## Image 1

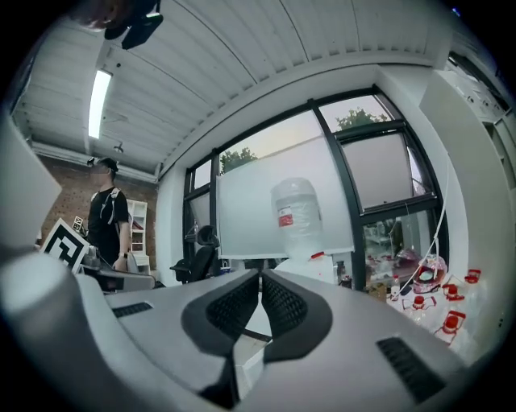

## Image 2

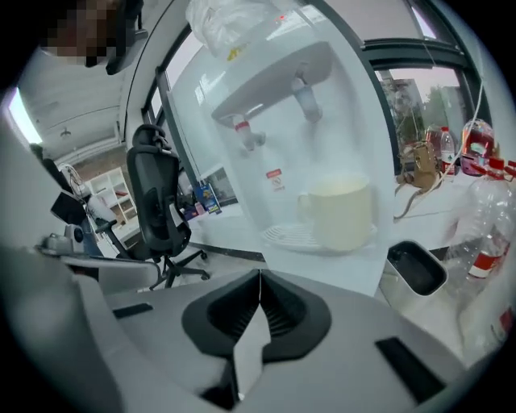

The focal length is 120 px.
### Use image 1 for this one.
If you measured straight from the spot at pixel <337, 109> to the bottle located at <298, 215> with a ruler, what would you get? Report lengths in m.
1.54

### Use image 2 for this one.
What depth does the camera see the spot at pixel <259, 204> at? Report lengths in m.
0.28

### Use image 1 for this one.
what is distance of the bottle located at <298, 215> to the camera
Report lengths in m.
0.61

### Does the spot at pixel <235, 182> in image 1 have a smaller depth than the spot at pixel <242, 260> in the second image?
no

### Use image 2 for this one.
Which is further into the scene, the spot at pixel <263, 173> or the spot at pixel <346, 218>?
spot at pixel <263, 173>

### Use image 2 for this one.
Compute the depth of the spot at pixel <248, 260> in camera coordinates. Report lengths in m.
0.91

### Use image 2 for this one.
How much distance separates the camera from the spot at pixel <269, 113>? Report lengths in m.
0.19

